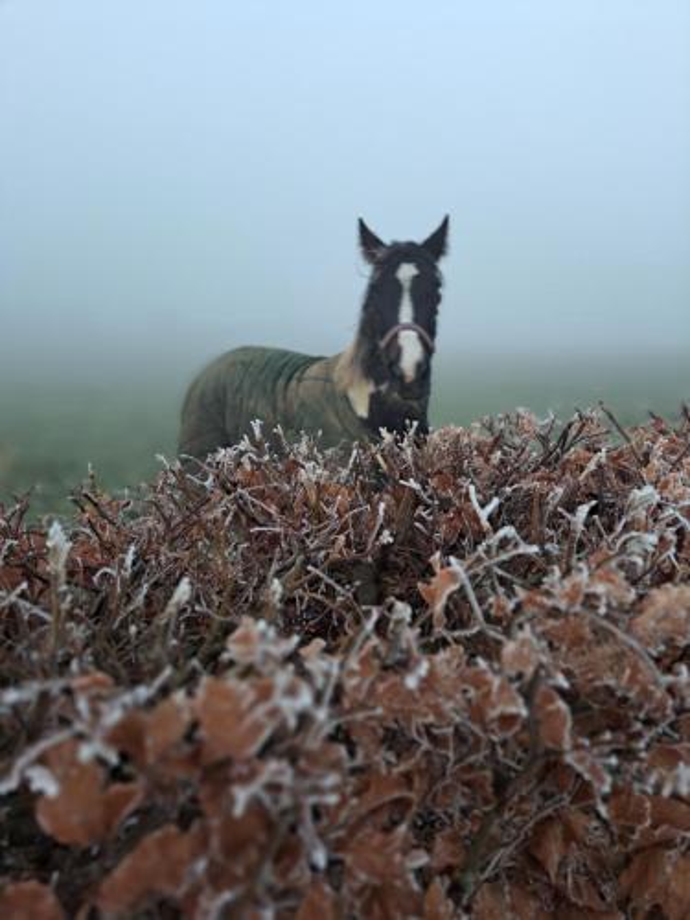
distance from camera to the horse?
=> 5.03 metres
